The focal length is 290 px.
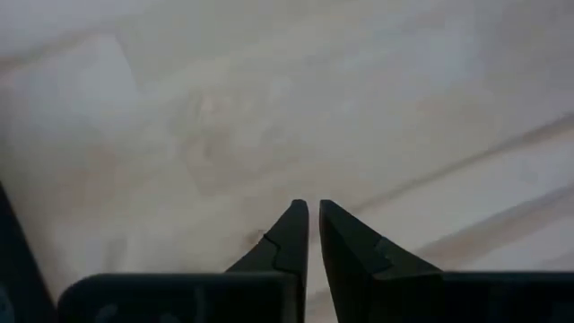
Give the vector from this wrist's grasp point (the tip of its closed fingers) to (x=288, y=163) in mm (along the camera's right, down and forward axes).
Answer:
(-11, -20, 105)

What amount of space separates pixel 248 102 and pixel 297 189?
0.073 m

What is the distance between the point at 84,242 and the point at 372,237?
222 mm

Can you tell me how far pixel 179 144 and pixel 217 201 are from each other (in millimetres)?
50

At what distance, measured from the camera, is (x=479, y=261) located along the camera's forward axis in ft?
0.721

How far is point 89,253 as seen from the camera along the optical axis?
21.1cm

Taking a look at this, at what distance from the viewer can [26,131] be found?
0.682 feet

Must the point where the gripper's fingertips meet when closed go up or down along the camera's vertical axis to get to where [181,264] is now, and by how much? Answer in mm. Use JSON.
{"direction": "down", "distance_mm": 55}

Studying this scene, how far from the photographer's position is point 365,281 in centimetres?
6.2

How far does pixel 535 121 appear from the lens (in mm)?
218

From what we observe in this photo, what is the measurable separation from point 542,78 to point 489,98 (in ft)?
0.142

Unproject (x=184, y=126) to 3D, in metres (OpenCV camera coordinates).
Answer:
(-0.077, -0.027, 0.212)

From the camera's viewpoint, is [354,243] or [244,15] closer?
[354,243]

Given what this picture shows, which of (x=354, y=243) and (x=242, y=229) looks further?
(x=242, y=229)

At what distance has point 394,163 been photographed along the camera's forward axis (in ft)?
0.710

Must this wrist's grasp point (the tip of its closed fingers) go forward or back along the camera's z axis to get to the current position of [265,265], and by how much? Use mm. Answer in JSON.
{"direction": "back", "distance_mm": 49}

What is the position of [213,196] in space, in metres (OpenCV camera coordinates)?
(-0.056, 0.023, 0.213)

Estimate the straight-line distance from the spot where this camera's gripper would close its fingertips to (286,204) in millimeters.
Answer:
106

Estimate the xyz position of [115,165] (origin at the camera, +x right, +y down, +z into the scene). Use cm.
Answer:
(-12.7, 0.1, 21.0)

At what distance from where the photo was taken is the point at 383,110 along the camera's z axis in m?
0.216

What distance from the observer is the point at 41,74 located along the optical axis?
0.207m

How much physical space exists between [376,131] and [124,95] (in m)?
0.187

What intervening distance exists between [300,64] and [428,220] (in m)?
0.151

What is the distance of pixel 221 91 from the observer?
8.35 inches
